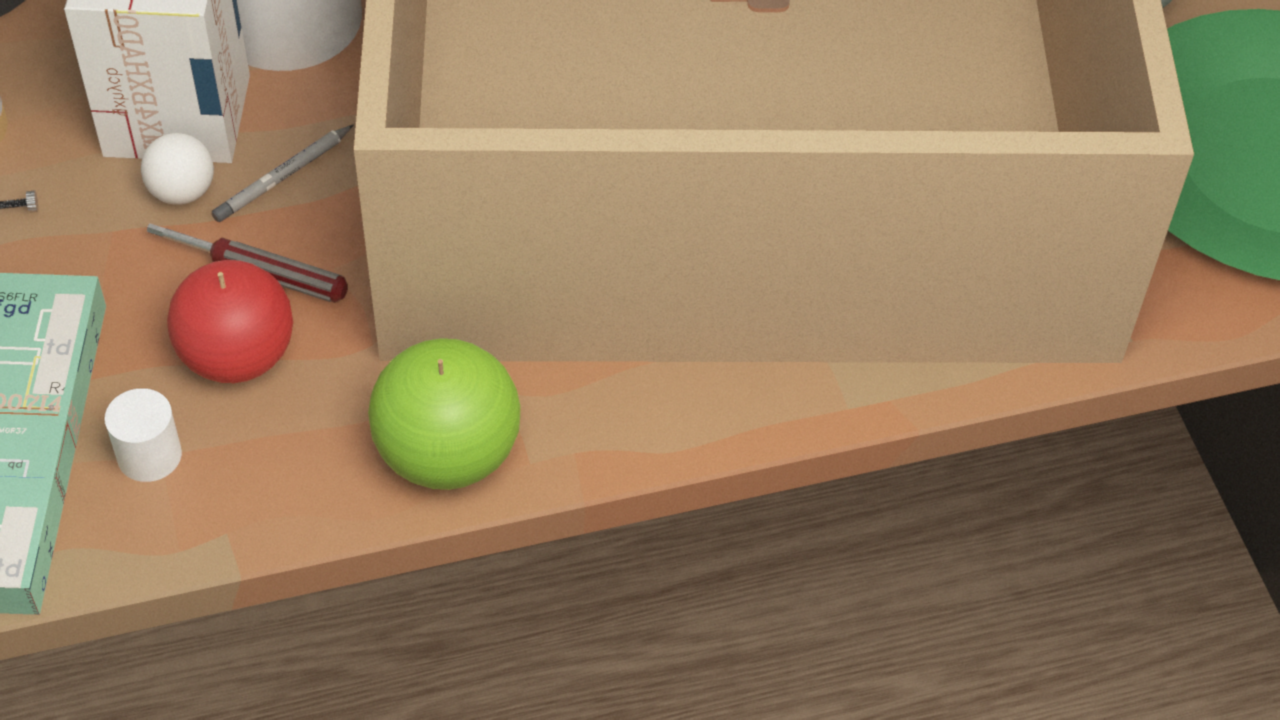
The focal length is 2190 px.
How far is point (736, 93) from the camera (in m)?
1.288
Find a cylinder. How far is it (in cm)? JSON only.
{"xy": [143, 435], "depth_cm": 109.6}
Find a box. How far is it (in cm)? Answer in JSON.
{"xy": [161, 71], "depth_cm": 119.1}
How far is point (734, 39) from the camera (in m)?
1.314
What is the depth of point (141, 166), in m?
1.213
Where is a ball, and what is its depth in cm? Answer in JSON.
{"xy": [177, 168], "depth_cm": 120.2}
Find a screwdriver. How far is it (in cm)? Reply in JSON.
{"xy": [268, 262], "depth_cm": 118.9}
